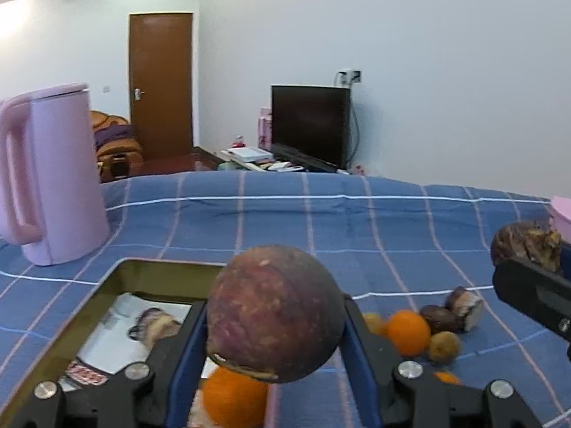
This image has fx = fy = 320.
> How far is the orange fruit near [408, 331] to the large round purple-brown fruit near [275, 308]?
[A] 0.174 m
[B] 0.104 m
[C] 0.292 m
A
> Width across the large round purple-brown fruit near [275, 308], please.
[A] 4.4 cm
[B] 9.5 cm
A
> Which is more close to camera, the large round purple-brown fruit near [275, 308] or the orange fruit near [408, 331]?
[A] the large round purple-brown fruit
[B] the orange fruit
A
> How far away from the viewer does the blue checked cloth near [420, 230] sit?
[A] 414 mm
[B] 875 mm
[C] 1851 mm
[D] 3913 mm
A
